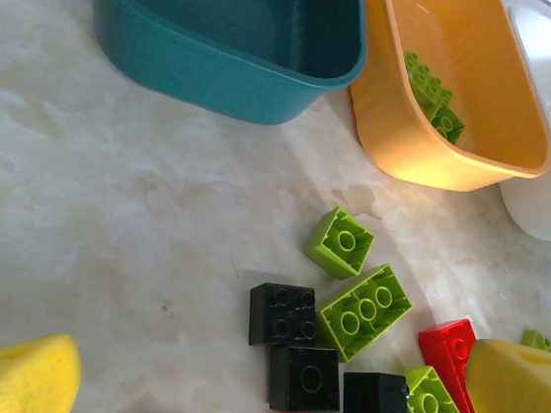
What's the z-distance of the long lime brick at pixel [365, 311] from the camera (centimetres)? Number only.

23.5

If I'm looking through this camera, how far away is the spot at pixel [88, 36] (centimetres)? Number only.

23.0

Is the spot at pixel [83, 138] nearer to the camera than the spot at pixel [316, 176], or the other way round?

spot at pixel [83, 138]

